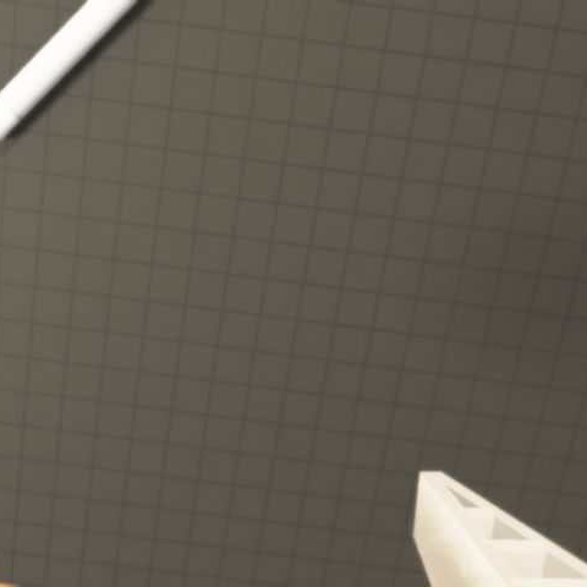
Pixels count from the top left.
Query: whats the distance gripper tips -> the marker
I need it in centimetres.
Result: about 22.0 centimeters
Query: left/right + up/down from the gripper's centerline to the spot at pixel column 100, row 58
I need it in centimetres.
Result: left 3.7 centimeters, then up 8.2 centimeters
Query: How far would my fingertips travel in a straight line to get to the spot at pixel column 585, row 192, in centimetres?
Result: about 27.0 centimeters
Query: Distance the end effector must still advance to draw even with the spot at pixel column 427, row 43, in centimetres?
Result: about 20.9 centimeters
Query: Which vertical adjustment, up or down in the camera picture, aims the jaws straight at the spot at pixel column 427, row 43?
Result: up
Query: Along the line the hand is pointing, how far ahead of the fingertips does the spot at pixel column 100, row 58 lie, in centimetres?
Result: about 21.0 centimeters
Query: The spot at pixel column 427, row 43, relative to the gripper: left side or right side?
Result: right
